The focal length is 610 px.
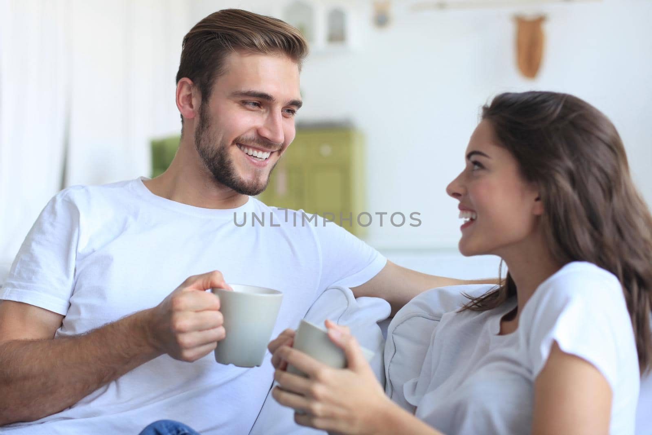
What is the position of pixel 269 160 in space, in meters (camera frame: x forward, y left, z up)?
(1.56, 0.14, 0.14)

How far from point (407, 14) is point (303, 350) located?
5354mm

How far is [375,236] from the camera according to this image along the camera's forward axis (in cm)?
584

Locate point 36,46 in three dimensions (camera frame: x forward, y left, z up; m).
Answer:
(3.35, 1.58, 0.93)

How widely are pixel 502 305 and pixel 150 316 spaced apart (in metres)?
0.63

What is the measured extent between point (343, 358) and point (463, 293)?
1.83ft

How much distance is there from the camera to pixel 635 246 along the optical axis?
3.03ft

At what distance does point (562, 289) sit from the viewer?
83cm

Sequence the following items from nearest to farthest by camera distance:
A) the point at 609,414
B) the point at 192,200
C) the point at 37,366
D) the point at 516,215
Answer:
the point at 609,414 → the point at 516,215 → the point at 37,366 → the point at 192,200

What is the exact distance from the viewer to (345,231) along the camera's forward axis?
159 centimetres

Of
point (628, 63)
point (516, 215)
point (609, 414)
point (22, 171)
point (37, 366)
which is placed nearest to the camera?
point (609, 414)

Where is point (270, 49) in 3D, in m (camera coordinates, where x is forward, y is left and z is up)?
(1.53, 0.14, 0.42)

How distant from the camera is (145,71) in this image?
4766mm

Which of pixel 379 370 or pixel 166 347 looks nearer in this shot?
pixel 166 347

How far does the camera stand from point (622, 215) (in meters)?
0.92

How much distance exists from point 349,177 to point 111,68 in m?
2.21

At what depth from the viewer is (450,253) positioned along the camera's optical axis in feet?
14.8

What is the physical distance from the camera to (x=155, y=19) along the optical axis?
198 inches

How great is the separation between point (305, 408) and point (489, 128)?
55 centimetres

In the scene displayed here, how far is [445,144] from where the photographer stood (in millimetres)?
5719

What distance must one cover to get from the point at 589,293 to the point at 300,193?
484cm

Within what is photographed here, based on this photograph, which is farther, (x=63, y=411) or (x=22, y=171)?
(x=22, y=171)

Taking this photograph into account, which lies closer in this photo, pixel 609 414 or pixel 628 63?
pixel 609 414
